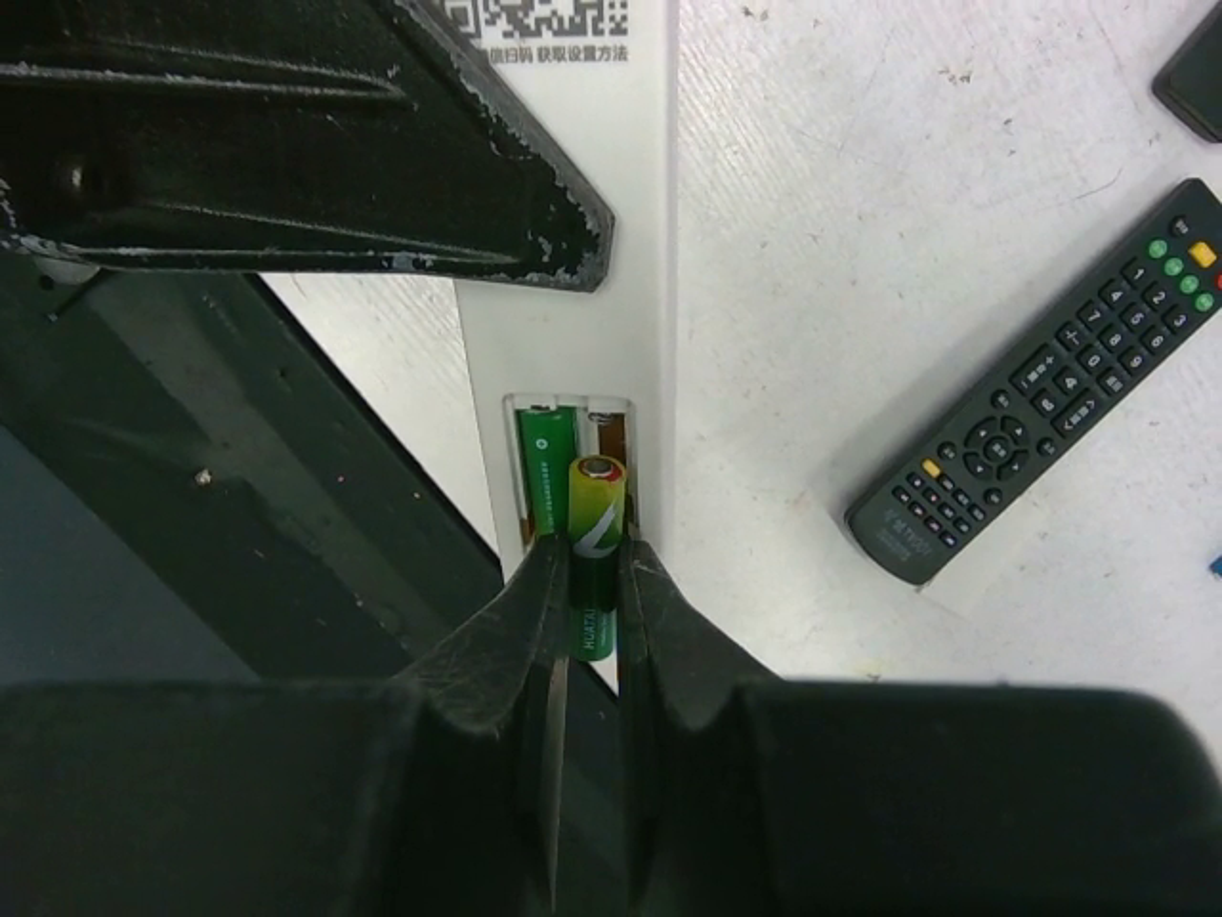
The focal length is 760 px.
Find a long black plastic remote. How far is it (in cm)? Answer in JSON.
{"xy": [1152, 291], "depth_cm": 28.3}
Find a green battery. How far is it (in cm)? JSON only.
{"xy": [596, 478], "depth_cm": 13.1}
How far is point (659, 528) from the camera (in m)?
0.146
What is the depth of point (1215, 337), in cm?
30.6
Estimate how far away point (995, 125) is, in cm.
28.3
